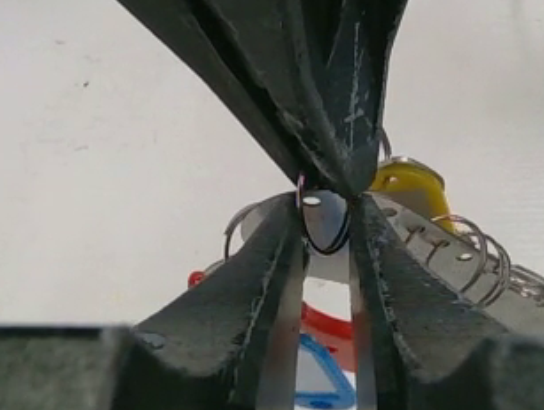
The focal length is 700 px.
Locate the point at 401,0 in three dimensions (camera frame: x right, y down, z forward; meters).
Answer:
(0.025, -0.039, 0.128)

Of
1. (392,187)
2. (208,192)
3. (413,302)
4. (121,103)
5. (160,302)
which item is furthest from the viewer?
(121,103)

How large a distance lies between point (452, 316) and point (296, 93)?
4.4cm

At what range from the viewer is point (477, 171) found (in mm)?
430

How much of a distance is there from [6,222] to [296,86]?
1.635 ft

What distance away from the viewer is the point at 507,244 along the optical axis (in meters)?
0.399

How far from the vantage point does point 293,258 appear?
0.368 ft

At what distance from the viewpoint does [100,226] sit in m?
0.521

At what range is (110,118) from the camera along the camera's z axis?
582 millimetres

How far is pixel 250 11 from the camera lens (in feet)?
0.310

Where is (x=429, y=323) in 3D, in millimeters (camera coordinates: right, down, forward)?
(19, 14, 82)

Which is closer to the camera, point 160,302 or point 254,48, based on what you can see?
point 254,48

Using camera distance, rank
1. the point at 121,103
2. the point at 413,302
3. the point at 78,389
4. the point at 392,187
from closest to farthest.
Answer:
the point at 78,389 → the point at 413,302 → the point at 392,187 → the point at 121,103

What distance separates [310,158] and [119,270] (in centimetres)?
38.4

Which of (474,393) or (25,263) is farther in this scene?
(25,263)

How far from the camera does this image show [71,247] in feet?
1.707

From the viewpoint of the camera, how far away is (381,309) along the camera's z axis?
0.088 metres

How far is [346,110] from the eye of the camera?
12.5cm

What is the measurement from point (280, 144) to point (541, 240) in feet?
1.008

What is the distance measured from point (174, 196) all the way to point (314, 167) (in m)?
0.386

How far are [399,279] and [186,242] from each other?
0.394 metres

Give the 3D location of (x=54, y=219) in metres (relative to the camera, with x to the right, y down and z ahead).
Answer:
(-0.163, 0.009, 0.543)

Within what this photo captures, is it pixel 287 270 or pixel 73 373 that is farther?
pixel 287 270
